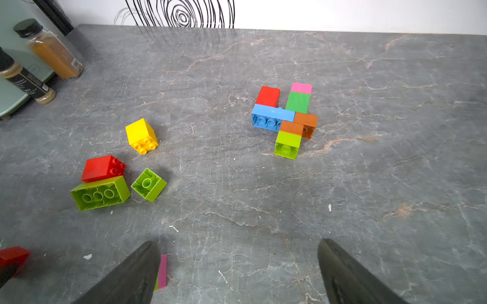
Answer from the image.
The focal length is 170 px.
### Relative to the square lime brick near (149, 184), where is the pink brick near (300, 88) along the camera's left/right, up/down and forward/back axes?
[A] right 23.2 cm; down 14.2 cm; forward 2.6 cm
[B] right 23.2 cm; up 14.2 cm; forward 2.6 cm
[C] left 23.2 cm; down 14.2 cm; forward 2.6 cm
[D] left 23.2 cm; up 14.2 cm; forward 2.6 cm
B

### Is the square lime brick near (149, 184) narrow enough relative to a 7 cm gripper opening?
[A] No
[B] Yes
B

